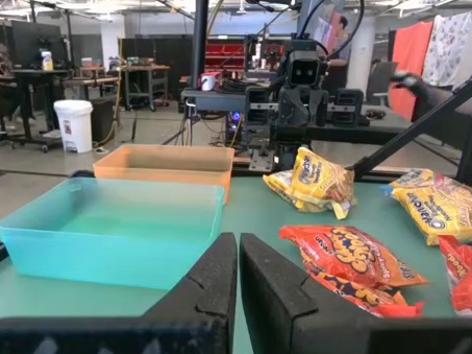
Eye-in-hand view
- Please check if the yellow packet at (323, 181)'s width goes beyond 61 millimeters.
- Yes
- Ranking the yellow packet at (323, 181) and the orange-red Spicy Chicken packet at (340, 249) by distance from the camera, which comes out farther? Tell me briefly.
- The yellow packet, it's more distant.
